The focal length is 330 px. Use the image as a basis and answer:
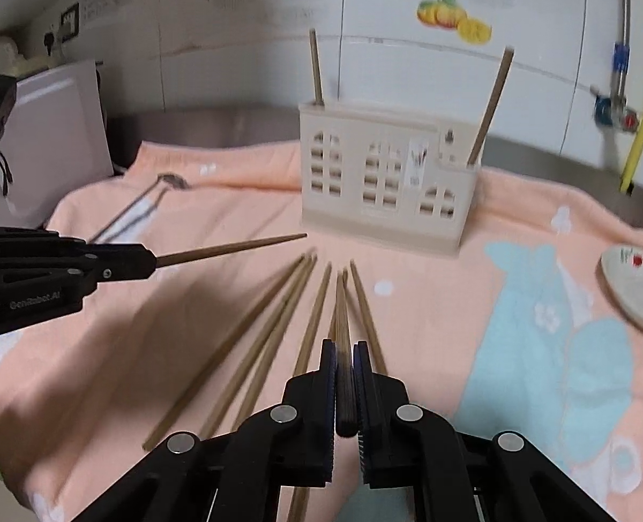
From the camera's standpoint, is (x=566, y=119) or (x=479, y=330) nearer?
(x=479, y=330)

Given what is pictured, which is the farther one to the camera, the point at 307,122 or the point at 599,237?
the point at 599,237

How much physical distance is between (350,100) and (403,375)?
0.369 m

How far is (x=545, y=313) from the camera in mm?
275

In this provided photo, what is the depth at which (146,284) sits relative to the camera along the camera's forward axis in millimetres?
303

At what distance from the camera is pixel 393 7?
0.328 meters

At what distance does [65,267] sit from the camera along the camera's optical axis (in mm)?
122

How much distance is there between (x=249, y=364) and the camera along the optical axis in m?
0.234

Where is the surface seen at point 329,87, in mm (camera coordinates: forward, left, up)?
(422, -9, 247)

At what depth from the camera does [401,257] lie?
0.348 m

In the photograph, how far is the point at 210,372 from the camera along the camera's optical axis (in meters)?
0.227

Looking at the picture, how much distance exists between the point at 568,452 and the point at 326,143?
13.93 inches

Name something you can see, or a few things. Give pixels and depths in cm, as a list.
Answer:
- chopstick (342, 311): 28.2 cm

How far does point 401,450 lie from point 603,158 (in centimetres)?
51.2

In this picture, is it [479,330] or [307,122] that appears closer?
[479,330]

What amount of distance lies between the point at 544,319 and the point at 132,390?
37.1cm

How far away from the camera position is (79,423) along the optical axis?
0.175 metres

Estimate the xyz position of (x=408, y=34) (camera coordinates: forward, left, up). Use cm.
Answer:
(34.6, -10.9, 29.7)
